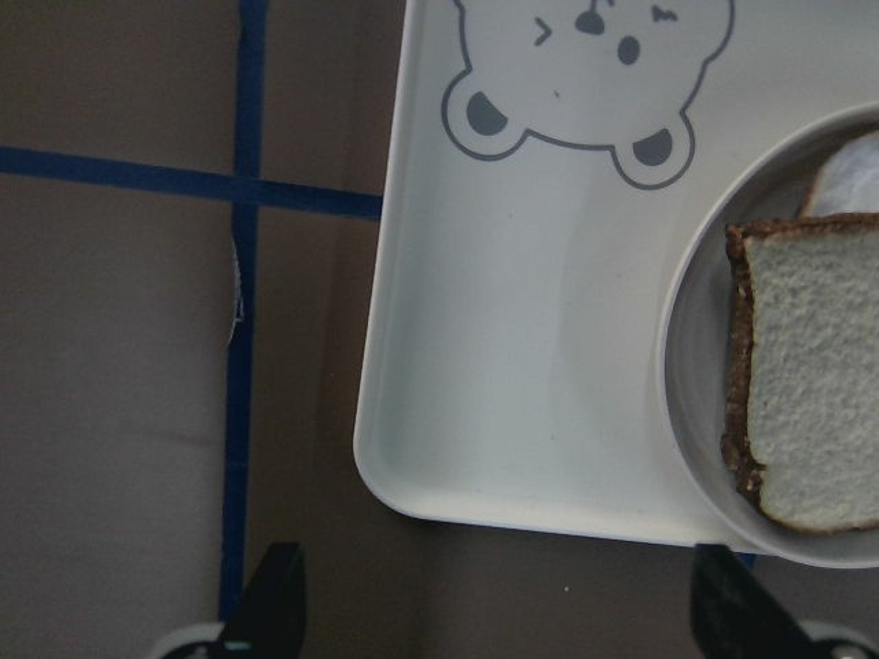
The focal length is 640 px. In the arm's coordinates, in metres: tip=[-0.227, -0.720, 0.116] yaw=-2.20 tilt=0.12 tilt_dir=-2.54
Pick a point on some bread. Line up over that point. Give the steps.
Bread: pixel (811, 371)
Where the gripper would land: (442, 424)
Gap right in the image ~ 0.142 m
Gap up in the image ~ 0.024 m
Image right, in the arm's axes = (cos(yaw), sin(yaw)) = (cos(-2.20), sin(-2.20)) = (-0.589, -0.808)
Image up, in the arm's axes = (-sin(yaw), cos(yaw)) = (0.808, -0.589)
Move = gap right * image right + gap up * image up = 0.142 * (-0.589, -0.808) + 0.024 * (0.808, -0.589) = (-0.064, -0.129) m
New position = tip + move = (-0.227, -0.720) + (-0.064, -0.129) = (-0.291, -0.849) m
Length of the move = sqrt((-0.064)**2 + (-0.129)**2) = 0.144 m
Lined up before moving (within 0.02 m)? 0.144 >= 0.02, so no
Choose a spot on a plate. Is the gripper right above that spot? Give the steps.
Plate: pixel (692, 371)
Where the gripper would land: (442, 424)
Gap right in the image ~ 0.110 m
Gap up in the image ~ 0.019 m
Image right, in the arm's axes = (cos(yaw), sin(yaw)) = (cos(-2.20), sin(-2.20)) = (-0.589, -0.808)
Image up, in the arm's axes = (-sin(yaw), cos(yaw)) = (0.808, -0.589)
Move = gap right * image right + gap up * image up = 0.110 * (-0.589, -0.808) + 0.019 * (0.808, -0.589) = (-0.049, -0.100) m
New position = tip + move = (-0.227, -0.720) + (-0.049, -0.100) = (-0.276, -0.820) m
Length of the move = sqrt((-0.049)**2 + (-0.100)**2) = 0.111 m
Lined up (within 0.02 m)? 0.111 >= 0.02, so no
